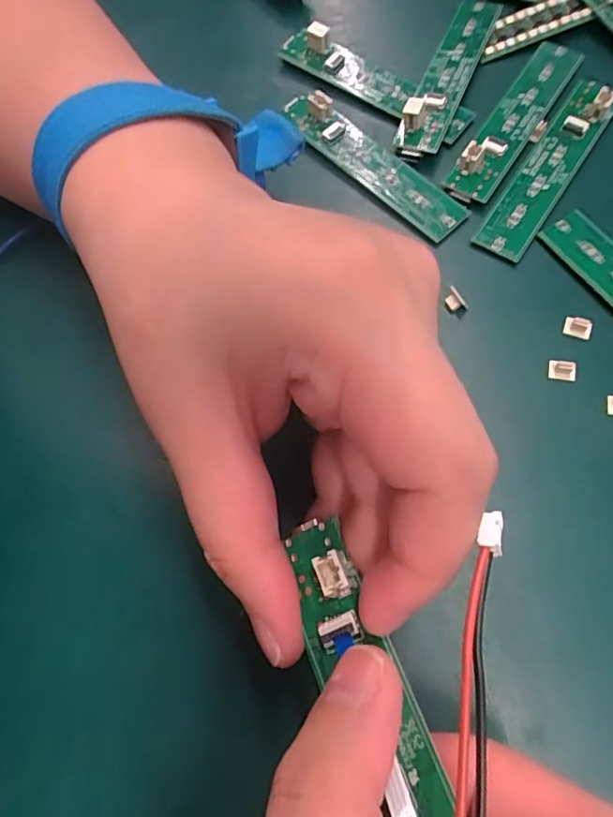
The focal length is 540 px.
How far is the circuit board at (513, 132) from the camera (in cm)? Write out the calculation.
Edges: (562, 46), (459, 200)
Actual size ≈ 6.7 cm
Size in pixels = √((562 − 459)² + (200 − 46)²) = 185 px
Depth = focal length × actual size / size in pixels = 540 × 6.7 / 185 = 19.6 cm
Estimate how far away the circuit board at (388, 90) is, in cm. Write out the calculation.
Edges: (290, 36), (468, 127)
Actual size ≈ 7.6 cm
Size in pixels = √((468 − 290)² + (127 − 36)²) = 200 px
Depth = focal length × actual size / size in pixels = 540 × 7.6 / 200 = 20.5 cm
